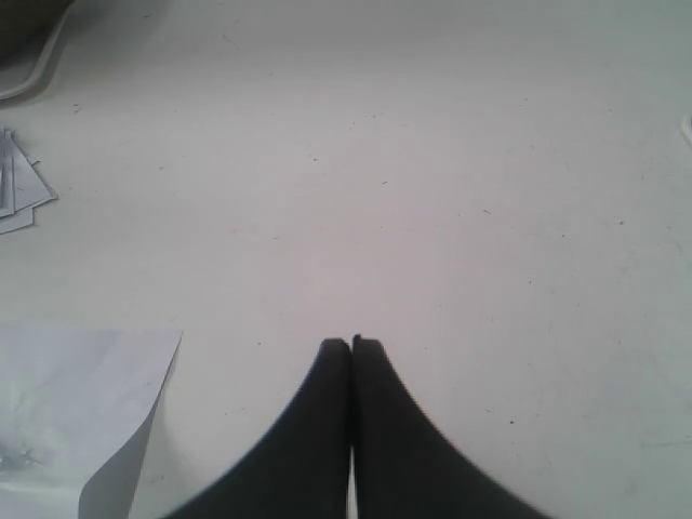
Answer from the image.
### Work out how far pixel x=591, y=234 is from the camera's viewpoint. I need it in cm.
33.3 centimeters

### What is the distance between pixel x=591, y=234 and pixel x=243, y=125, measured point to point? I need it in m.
0.266 meters

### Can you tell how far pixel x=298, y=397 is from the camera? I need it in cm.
9.0 centimeters

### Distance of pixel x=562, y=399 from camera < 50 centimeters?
yes

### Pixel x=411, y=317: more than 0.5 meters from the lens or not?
no

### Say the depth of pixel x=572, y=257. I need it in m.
0.319 meters

